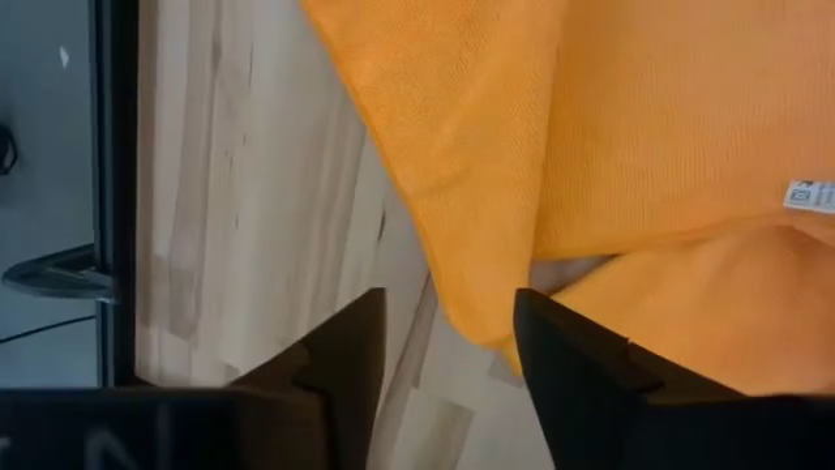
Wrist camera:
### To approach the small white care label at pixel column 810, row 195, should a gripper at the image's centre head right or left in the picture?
right

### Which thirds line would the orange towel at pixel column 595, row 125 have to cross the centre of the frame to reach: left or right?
left

